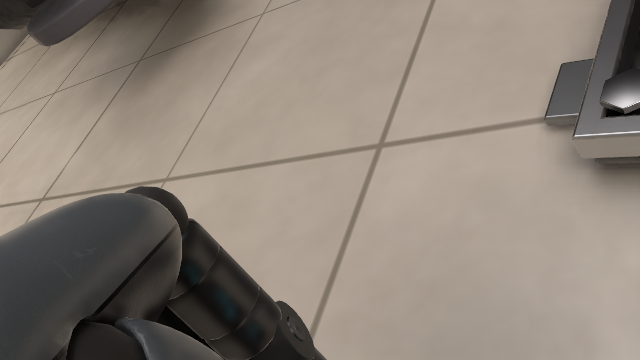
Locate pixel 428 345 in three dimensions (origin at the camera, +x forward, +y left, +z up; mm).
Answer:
(391, -70, -107)

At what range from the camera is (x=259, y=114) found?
722mm

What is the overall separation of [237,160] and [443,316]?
35.1 centimetres

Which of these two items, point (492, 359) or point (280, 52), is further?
point (280, 52)

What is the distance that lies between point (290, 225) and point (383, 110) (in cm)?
14.3

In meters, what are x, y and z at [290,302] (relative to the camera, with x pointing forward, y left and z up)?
(0.489, 0.024, -0.099)

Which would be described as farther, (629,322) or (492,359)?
(492,359)

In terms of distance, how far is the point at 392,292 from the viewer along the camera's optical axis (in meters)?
0.44

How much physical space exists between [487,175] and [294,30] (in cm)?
44.3

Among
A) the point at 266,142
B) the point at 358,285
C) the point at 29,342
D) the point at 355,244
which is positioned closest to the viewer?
the point at 29,342

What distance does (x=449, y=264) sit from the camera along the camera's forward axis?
422 millimetres

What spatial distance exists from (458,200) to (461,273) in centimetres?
6.5

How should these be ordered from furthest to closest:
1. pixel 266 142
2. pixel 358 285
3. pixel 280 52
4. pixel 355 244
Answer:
1. pixel 280 52
2. pixel 266 142
3. pixel 355 244
4. pixel 358 285

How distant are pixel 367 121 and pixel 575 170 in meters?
0.22

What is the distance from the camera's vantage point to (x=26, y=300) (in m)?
0.08

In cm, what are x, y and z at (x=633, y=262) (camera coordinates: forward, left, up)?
(34.9, -18.0, -4.7)

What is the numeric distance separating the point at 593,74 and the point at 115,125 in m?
0.77

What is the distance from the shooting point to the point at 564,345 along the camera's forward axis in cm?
34.1

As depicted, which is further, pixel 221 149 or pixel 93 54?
pixel 93 54

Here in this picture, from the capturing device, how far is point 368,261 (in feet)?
1.54

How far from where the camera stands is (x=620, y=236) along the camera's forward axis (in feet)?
1.19

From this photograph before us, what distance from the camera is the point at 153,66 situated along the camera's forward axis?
1057 mm

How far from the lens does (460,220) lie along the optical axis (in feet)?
1.45
